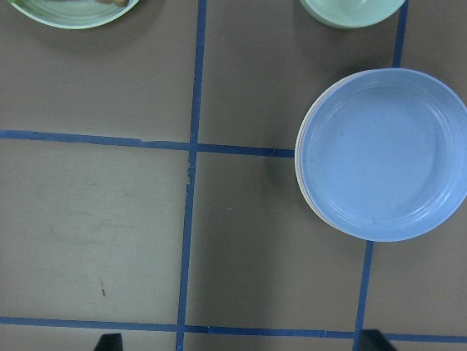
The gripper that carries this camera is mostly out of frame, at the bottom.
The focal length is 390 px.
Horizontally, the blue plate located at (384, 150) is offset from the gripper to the right.
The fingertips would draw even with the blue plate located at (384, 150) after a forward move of 13.2 inches.
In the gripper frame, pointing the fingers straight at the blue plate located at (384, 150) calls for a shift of 8.1 inches right and 3.3 inches up.
